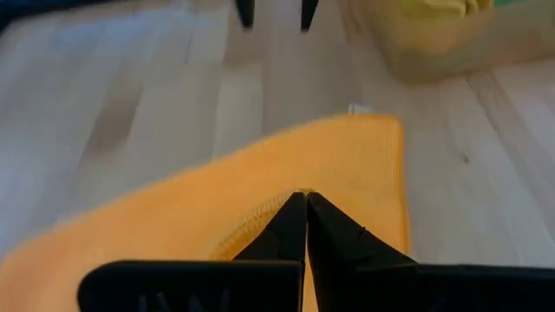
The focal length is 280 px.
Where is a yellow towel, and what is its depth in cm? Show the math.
Position in the image: (193, 217)
Opposite edges: (17, 247), (402, 179)
Span in pixels = √((402 − 17)² + (247 − 179)²) = 391 px
Real span ≈ 30.9 cm
Depth = focal length × real span / span in pixels = 280 × 30.9 / 391 = 22.1 cm
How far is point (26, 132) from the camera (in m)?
0.314
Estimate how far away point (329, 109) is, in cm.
25.9
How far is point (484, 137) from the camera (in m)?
0.219
